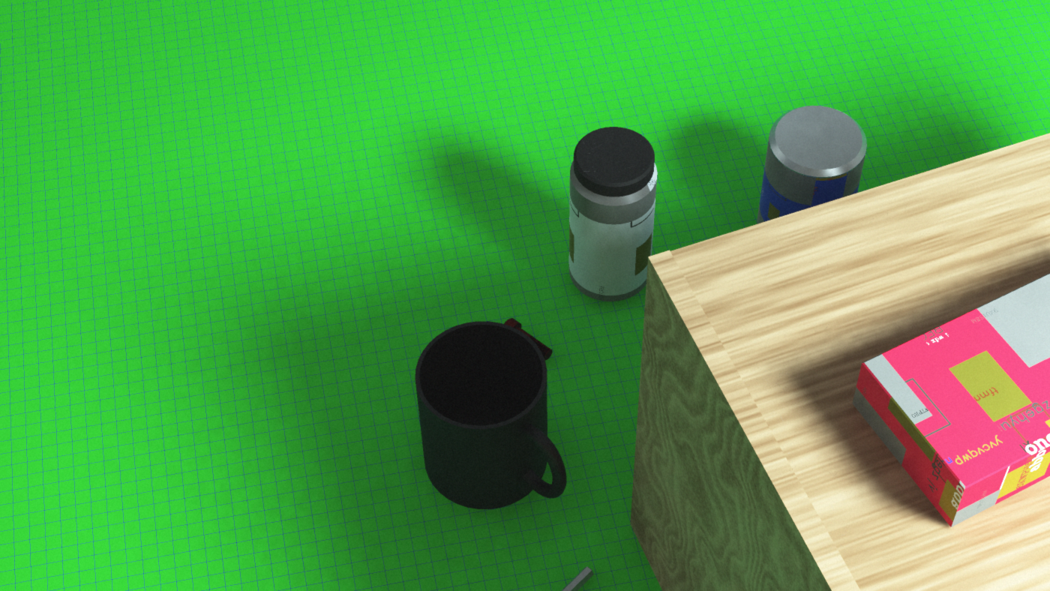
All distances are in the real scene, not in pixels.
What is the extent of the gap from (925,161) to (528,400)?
1.381 ft

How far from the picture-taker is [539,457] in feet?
4.066

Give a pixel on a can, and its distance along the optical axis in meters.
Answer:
(811,160), 1.304 meters

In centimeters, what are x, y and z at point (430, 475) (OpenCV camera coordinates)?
(-6.9, 13.1, 126.0)

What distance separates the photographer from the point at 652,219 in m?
1.308

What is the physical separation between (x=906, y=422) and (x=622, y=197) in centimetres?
42.0

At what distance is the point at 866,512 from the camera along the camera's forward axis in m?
0.896

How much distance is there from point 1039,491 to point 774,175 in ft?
1.552

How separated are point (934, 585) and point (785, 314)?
0.592ft

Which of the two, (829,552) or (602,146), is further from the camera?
(602,146)

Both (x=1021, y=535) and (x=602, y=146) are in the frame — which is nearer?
(x=1021, y=535)

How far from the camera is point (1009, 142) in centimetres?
146.2

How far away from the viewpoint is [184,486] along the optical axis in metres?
1.266

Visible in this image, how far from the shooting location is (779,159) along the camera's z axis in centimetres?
131.0

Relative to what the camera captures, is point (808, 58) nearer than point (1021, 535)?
No

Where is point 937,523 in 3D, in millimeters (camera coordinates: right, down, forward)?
(212, 117, 892)

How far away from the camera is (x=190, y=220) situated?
142.2 cm

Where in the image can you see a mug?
(486, 393)

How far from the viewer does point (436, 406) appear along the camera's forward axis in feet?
4.162
